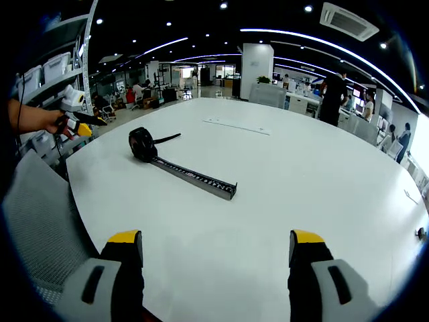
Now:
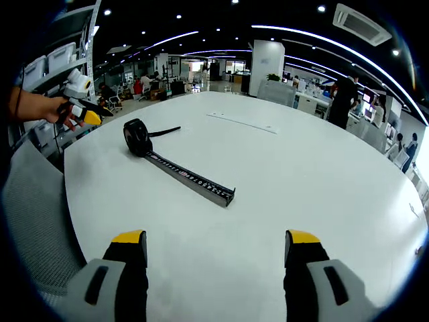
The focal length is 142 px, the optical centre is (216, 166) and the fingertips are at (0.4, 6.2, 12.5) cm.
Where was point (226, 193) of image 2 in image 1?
[229, 188]
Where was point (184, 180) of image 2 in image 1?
[191, 179]
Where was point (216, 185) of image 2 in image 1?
[220, 182]
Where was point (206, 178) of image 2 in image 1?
[210, 177]
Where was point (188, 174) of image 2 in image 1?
[194, 175]
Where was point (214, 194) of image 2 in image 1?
[219, 189]
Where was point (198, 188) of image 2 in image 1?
[204, 186]
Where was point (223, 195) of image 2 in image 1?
[227, 189]
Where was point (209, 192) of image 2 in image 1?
[214, 188]
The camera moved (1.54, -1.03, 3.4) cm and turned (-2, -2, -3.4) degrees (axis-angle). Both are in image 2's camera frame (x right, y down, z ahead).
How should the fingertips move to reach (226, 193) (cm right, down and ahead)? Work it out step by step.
Match in image 1: (229, 188)
Lens distortion: small
With the camera's turn undone = (229, 188) rotated by (2, 2, 3.4) degrees = (233, 184)
Parallax in y = 184 - 193 = -9 px, too small to triangulate
Estimated depth ~ 22.2 cm
Right of the camera = (x - centre x) * depth / focal length = (226 - 216) * 22.2 / 142 = 1.6 cm
Down from the camera = (y - centre y) * depth / focal length = (193 - 166) * 22.2 / 142 = 4.2 cm
From the fingertips = (right, down, depth) - fingertips = (1.6, 4.2, 22.2) - (0.4, 6.2, 12.5) = (1.2, -2.0, 9.7) cm
Between the fingers? no
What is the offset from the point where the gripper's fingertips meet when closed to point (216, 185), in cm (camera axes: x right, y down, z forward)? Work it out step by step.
Match in image 1: (220, 182)
Lens distortion: small
With the camera's turn undone = (220, 182) rotated by (2, 2, 3.4) degrees = (224, 177)
Parallax in x = 224 - 216 = 8 px, too small to triangulate
Estimated depth ~ 23.4 cm
Right of the camera = (x - centre x) * depth / focal length = (216 - 216) * 23.4 / 142 = 0.0 cm
Down from the camera = (y - centre y) * depth / focal length = (185 - 166) * 23.4 / 142 = 3.1 cm
From the fingertips = (right, down, depth) - fingertips = (0.0, 3.1, 23.4) - (0.4, 6.2, 12.5) = (-0.4, -3.1, 10.9) cm
Between the fingers? no
